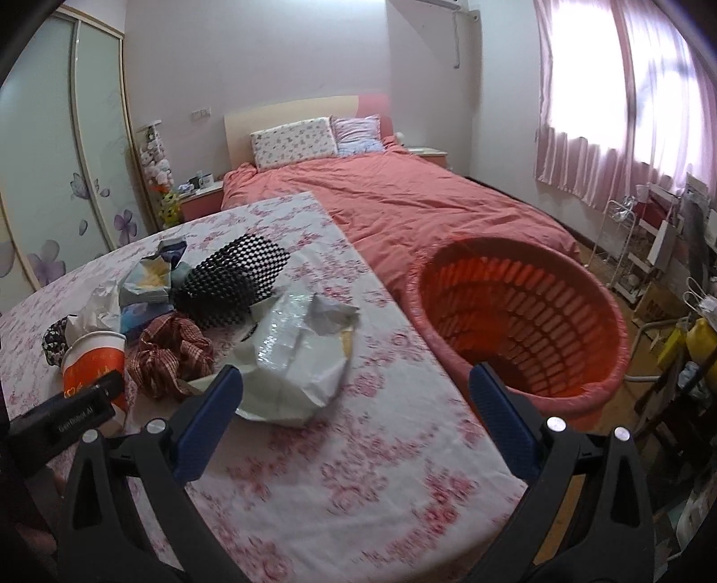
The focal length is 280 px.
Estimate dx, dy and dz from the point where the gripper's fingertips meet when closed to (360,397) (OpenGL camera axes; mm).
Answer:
(1, -32, -45)

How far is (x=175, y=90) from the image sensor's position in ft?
4.796

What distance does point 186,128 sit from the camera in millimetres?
1707

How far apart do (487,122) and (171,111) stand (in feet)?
10.274

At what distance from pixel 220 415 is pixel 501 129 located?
3177mm

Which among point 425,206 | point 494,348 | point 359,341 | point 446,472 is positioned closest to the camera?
point 446,472

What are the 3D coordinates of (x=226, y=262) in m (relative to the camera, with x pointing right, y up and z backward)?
(-0.123, 0.029, -0.239)

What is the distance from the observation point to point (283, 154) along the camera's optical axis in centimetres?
191.7

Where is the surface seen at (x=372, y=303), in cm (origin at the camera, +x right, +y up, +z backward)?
(1.4, -0.9, -24.8)

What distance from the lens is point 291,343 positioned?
17.0 cm

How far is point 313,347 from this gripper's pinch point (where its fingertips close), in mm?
59

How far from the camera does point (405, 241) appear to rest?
841 millimetres

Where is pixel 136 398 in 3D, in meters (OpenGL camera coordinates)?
(-0.185, -0.089, -0.164)

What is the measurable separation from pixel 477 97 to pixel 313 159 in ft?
6.825

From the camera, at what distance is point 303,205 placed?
461mm

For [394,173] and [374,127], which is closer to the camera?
[394,173]

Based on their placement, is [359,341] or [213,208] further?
[213,208]

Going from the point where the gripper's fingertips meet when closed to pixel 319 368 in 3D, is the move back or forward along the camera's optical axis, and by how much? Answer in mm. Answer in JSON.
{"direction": "forward", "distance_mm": 37}

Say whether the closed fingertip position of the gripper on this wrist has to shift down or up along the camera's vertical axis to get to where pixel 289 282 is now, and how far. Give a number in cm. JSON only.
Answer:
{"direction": "up", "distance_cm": 4.7}

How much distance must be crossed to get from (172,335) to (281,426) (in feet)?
0.403

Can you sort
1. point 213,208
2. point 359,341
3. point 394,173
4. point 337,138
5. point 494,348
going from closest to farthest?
point 359,341 → point 494,348 → point 394,173 → point 213,208 → point 337,138

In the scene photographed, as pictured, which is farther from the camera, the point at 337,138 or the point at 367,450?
the point at 337,138

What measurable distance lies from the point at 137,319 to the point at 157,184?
230.0cm

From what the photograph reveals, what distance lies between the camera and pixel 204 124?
175.8 centimetres

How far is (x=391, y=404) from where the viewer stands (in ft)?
0.549

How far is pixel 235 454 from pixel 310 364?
0.078 m

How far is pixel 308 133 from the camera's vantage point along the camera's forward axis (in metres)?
1.945
